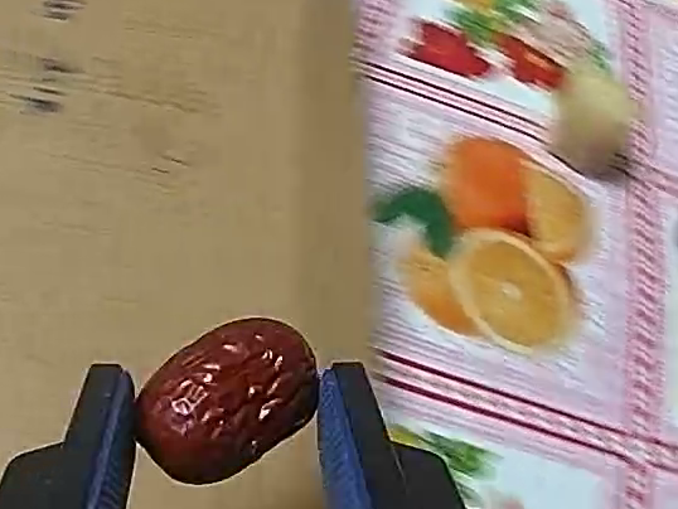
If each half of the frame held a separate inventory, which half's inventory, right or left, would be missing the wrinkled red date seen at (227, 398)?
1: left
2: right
2

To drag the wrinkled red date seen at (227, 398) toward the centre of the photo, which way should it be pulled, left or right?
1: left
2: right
2

